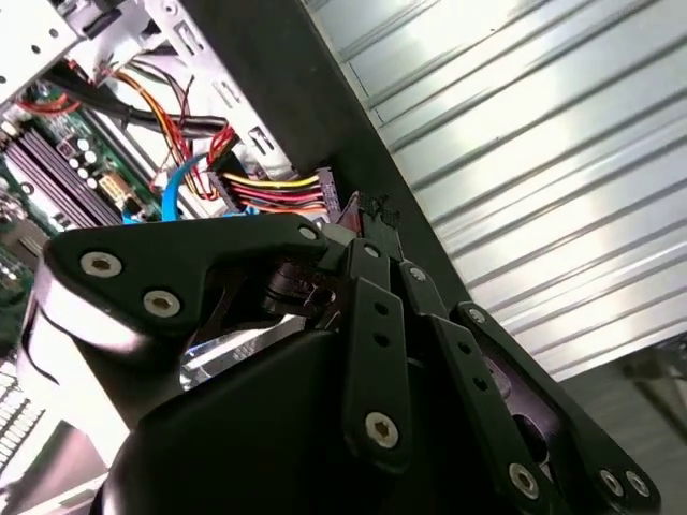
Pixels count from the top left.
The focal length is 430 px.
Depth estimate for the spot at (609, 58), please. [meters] 0.312 m
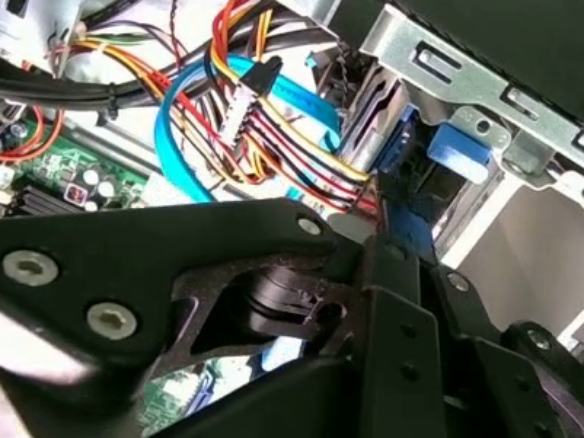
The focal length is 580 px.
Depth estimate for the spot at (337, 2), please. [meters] 0.131 m
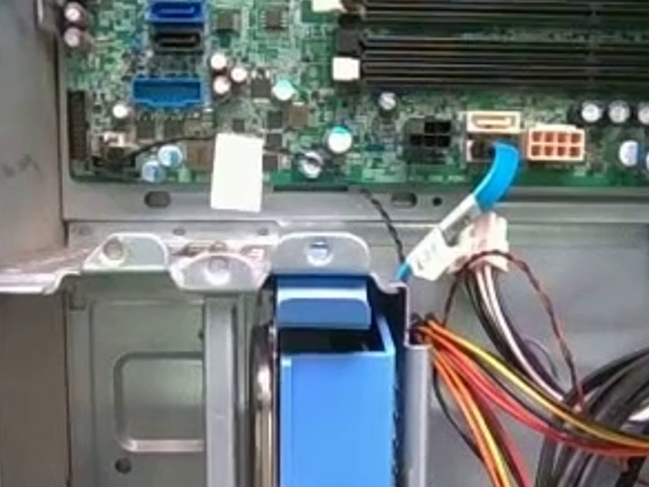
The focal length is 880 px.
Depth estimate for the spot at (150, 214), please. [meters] 0.296 m
